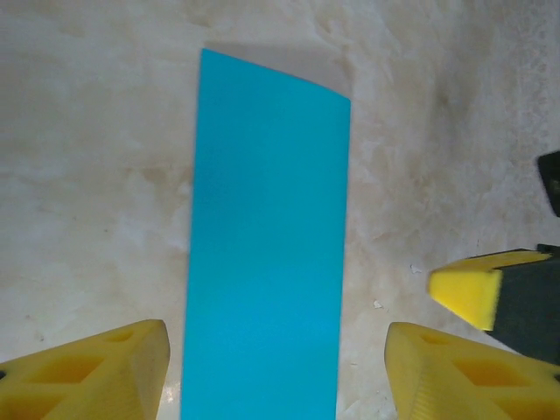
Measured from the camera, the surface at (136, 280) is 0.139 m away.
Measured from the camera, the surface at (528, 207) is 0.437 m away.
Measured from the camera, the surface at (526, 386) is 0.062 m away.
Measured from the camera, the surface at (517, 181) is 0.413 m away.
